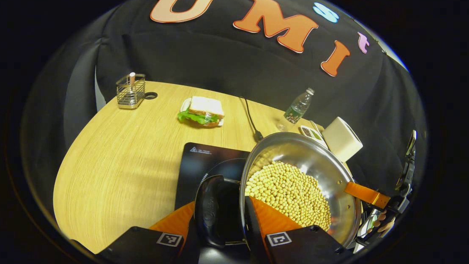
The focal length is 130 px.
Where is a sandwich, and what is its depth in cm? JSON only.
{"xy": [203, 111], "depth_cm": 37.2}
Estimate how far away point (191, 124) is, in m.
0.378
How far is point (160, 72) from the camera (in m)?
0.530
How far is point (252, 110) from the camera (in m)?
0.556
